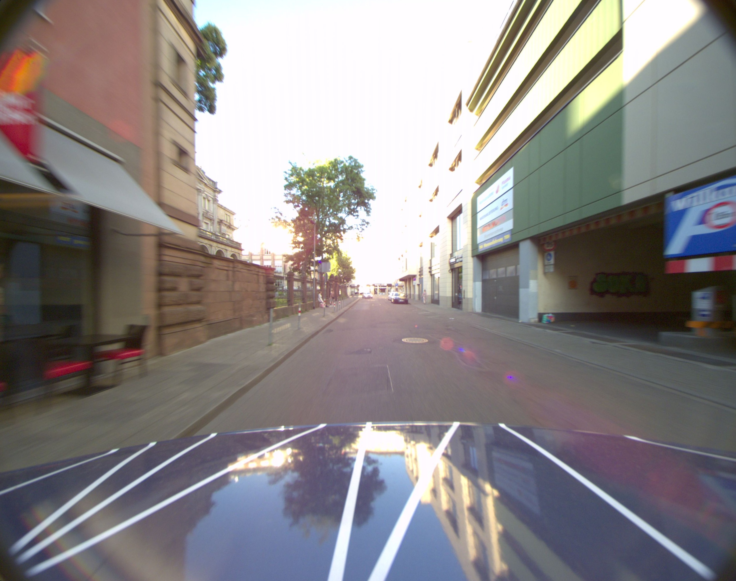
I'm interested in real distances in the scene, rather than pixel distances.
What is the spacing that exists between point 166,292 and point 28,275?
6.34 feet

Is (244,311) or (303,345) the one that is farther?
(244,311)

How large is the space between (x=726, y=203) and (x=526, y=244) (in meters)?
6.87

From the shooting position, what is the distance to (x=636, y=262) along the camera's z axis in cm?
1210

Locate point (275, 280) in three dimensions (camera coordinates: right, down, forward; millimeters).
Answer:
(-4690, -618, 12910)

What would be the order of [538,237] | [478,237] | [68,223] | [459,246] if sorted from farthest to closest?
[459,246] → [478,237] → [538,237] → [68,223]

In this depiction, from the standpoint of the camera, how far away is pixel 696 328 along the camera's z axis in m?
6.28

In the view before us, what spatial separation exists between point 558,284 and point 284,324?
13.0 meters

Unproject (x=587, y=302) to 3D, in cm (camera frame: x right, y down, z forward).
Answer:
(1024, 43, 1215)

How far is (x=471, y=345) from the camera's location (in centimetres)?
810

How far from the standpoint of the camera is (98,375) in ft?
13.8

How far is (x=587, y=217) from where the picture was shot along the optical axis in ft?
28.2

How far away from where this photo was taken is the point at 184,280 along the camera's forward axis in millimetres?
6292

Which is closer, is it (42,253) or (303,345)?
(42,253)

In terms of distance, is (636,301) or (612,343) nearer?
(612,343)

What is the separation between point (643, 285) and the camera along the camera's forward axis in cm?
1209

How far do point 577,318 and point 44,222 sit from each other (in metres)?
17.4

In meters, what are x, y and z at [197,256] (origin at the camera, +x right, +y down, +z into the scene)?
(-4.46, -0.94, 6.71)

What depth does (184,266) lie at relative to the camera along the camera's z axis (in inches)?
248

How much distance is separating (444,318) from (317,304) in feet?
35.4

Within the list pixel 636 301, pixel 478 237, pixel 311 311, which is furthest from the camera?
pixel 311 311

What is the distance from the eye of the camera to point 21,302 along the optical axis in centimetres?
451

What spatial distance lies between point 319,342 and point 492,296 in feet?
40.5
